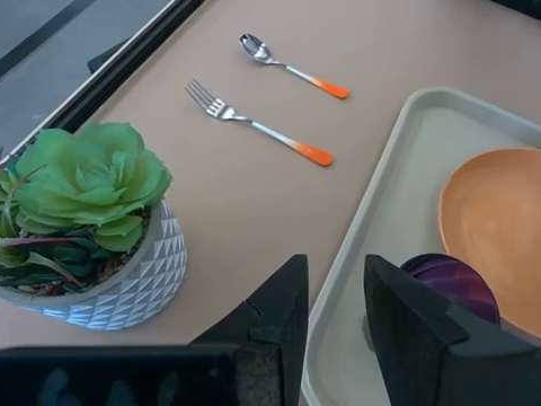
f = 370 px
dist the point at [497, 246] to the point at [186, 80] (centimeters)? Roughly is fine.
45 cm.
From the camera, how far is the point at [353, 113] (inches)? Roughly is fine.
19 in.
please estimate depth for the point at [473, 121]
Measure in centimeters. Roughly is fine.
50 cm.
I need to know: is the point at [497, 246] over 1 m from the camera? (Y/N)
N.
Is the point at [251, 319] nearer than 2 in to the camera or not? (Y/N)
N.
